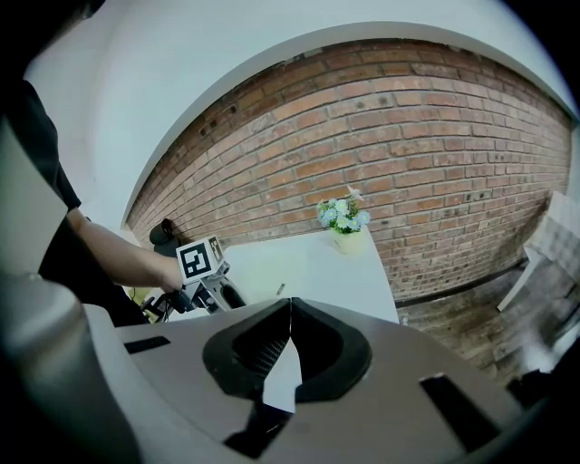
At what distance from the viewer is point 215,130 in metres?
0.49

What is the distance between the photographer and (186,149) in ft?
1.85

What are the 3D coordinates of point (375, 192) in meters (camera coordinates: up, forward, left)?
(0.153, 0.480, -0.332)

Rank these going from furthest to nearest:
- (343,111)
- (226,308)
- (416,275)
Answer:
(416,275), (343,111), (226,308)

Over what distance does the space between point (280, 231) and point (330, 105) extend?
0.58 metres

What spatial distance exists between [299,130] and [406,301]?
1.20 metres

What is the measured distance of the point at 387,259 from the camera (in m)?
0.61

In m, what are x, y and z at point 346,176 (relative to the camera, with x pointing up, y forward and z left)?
(0.210, 0.480, -0.210)

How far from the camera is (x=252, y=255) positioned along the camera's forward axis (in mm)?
663

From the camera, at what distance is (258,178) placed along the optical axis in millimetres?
573

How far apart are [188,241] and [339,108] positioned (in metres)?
1.28

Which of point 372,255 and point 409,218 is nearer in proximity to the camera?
point 372,255

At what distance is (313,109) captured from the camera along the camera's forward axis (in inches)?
15.13

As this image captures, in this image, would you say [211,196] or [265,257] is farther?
[211,196]

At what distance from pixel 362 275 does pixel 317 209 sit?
0.33m

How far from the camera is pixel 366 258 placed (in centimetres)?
39.4

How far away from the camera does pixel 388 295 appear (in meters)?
0.27

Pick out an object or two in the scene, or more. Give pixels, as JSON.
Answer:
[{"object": "brick wall", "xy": [408, 137]}]
